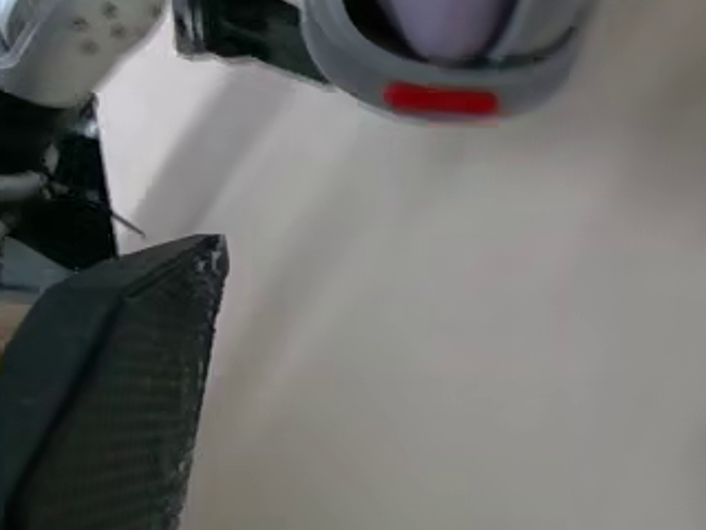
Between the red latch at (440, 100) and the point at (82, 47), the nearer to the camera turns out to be the red latch at (440, 100).
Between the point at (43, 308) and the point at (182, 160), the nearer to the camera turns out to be the point at (43, 308).
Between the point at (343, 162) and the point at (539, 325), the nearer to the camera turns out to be the point at (539, 325).
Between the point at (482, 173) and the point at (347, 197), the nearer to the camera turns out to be the point at (482, 173).
